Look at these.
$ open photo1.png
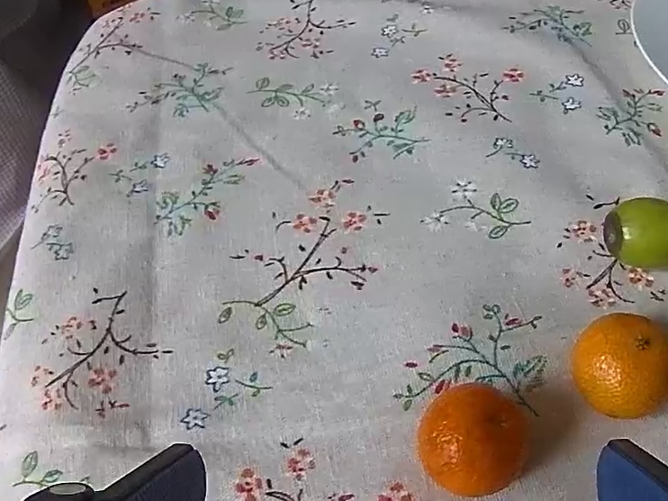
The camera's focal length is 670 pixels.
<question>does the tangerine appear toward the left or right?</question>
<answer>Right.</answer>
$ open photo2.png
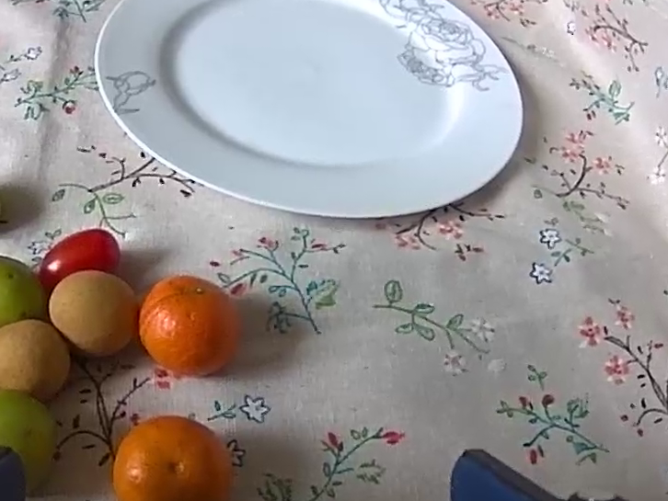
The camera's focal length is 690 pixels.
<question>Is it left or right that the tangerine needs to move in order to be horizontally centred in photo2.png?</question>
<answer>Right.</answer>
